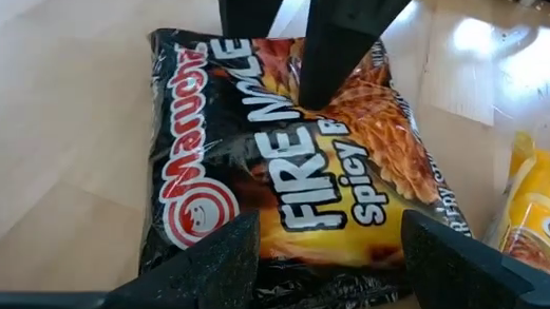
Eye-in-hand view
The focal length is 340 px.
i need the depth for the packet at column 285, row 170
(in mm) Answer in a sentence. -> The distance from the camera to the packet at column 285, row 170 is 120 mm.
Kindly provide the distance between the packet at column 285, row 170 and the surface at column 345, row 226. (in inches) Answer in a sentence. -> The vector from the packet at column 285, row 170 to the surface at column 345, row 226 has a length of 1.1 in.
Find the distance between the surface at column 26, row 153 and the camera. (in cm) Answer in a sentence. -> The distance between the lens and the surface at column 26, row 153 is 15.7 cm.
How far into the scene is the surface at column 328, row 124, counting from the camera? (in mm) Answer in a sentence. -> Seen from the camera, the surface at column 328, row 124 lies at a depth of 132 mm.
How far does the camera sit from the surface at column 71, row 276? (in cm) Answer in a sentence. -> The surface at column 71, row 276 is at a depth of 12.8 cm.
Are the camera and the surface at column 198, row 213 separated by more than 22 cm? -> No
